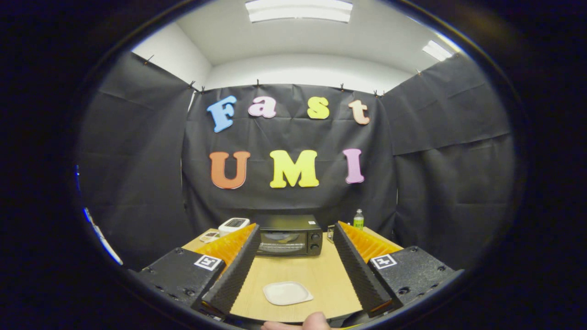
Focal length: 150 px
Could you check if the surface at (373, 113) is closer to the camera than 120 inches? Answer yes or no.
yes
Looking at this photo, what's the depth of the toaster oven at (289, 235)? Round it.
The camera is 55 centimetres from the toaster oven at (289, 235).
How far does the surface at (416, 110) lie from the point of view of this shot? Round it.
I'd estimate 80 centimetres.
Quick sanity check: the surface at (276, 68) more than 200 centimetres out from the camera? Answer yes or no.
no
